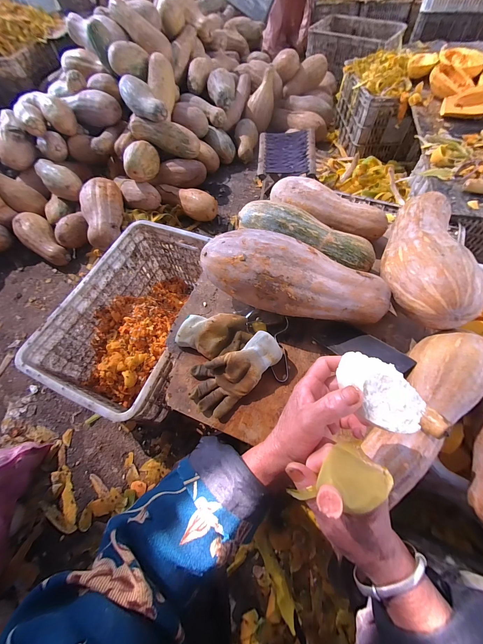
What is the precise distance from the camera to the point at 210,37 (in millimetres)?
1351

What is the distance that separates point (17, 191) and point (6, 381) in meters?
0.806

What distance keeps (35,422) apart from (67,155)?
3.834 feet

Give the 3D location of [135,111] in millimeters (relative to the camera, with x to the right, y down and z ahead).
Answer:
(-469, -926, 1069)

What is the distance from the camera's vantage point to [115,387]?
68.1cm

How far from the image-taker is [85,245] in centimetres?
105.7

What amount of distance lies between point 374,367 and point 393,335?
35.6 centimetres

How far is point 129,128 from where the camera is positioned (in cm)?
109.7

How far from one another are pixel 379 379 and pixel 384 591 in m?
0.167

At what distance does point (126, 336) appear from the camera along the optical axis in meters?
0.692

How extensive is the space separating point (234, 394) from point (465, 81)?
1.389 m

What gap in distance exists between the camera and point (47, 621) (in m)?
0.178

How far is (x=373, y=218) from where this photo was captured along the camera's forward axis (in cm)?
57.6

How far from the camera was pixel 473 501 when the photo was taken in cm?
37.0

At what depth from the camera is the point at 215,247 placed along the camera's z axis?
0.480 metres

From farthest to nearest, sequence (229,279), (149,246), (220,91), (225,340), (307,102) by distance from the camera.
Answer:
(307,102) → (220,91) → (149,246) → (225,340) → (229,279)

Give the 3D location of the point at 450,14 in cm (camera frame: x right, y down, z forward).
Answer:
(123.1, -180.8, 143.3)

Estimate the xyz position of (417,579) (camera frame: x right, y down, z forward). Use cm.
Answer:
(14.3, 21.0, 20.1)

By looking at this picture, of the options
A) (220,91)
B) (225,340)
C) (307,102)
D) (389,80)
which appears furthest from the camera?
(307,102)

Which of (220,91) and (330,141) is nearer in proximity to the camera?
(220,91)

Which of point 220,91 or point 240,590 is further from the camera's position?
point 220,91

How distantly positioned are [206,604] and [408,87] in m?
1.648

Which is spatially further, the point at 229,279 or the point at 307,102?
the point at 307,102
